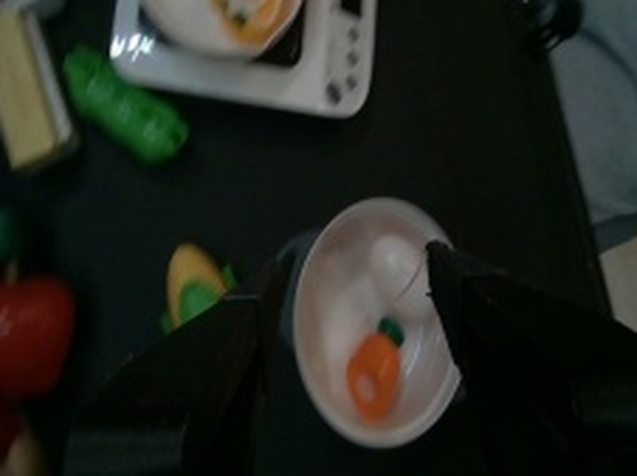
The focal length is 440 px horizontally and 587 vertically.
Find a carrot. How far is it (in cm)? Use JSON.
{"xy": [379, 376], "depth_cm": 28.5}
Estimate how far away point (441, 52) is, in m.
0.374
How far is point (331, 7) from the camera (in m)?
0.352
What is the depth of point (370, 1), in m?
0.362
